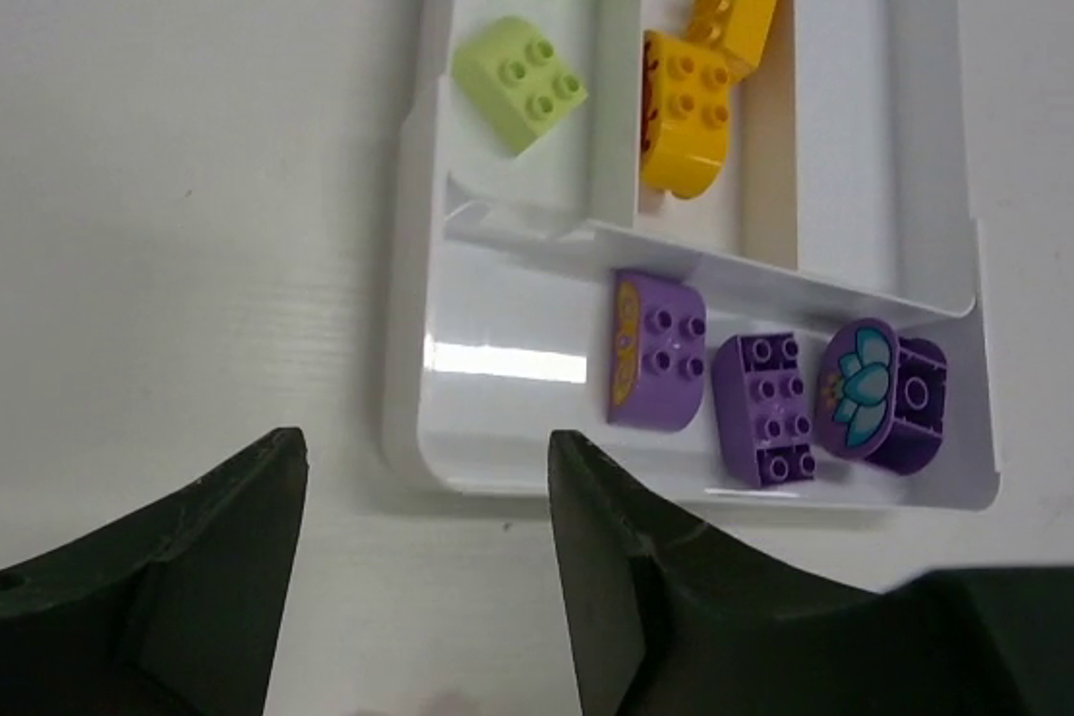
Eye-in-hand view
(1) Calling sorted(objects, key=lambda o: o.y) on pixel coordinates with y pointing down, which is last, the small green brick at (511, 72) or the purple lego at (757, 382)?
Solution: the purple lego
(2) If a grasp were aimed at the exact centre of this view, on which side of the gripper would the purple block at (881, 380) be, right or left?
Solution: right
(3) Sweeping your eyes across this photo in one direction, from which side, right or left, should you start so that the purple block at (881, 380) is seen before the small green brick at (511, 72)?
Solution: right
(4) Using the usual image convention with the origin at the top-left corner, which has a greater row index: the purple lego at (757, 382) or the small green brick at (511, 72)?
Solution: the purple lego
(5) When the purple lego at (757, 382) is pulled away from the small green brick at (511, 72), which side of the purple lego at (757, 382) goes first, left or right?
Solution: right
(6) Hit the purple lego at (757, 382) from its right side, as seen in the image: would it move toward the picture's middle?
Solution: yes
